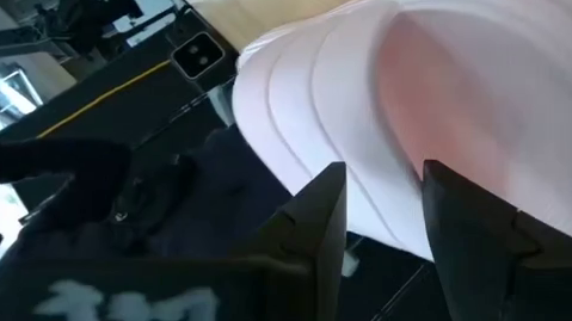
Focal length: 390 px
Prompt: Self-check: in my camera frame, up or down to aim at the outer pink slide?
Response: up

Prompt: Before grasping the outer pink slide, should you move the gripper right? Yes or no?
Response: yes

